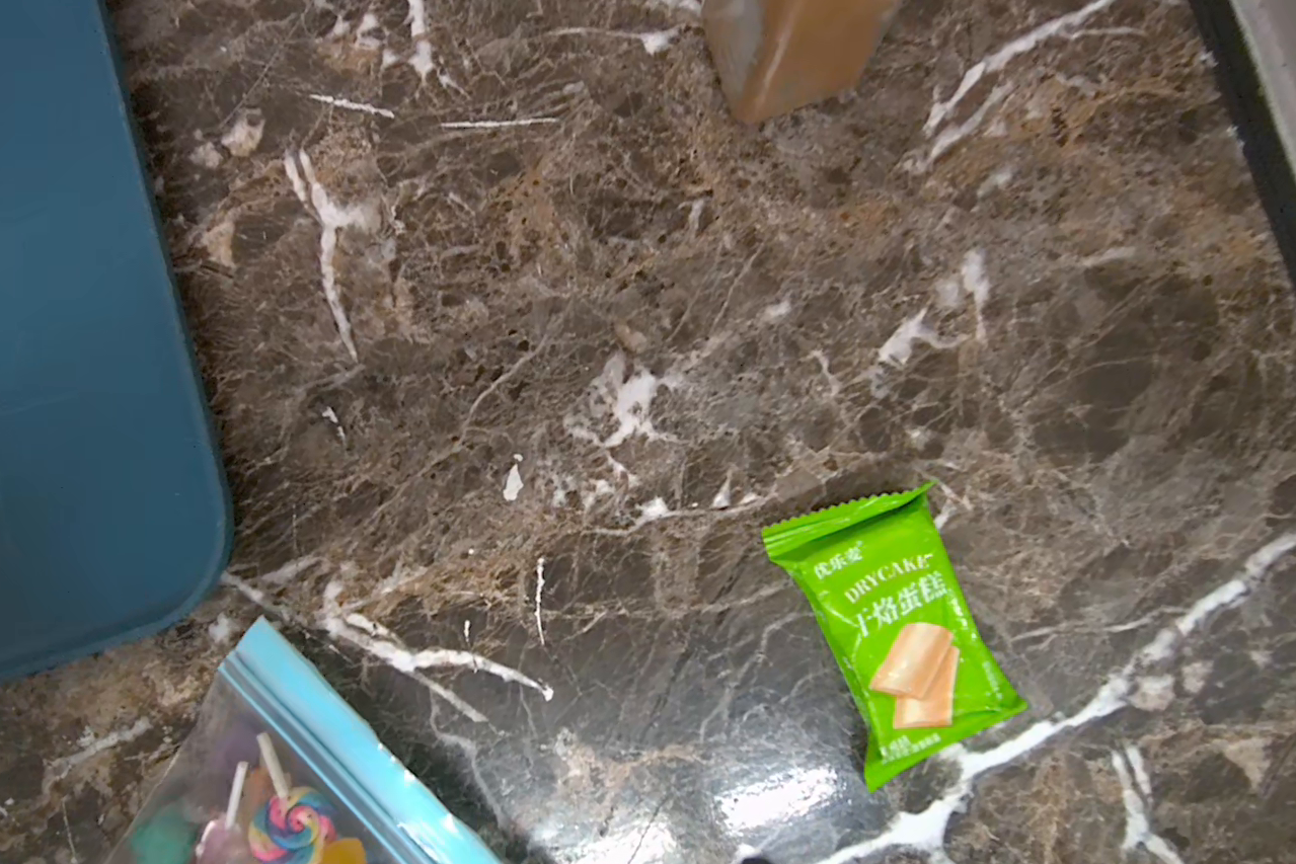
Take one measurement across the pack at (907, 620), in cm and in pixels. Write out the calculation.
Real span ≈ 4.2 cm
Endpoints: (832, 654), (964, 596)
Span in pixels = √((964 − 832)² + (654 − 596)²) = 144 px
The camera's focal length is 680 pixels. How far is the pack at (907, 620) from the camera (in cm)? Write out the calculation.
Depth = focal length × real span / span in pixels = 680 × 4.2 / 144 = 19.8 cm
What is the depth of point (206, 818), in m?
0.23
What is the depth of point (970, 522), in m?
0.22
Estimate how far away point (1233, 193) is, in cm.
21.5
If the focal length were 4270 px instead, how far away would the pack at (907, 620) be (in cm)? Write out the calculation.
Depth = focal length × real span / span in pixels = 4270 × 4.2 / 144 = 124.5 cm
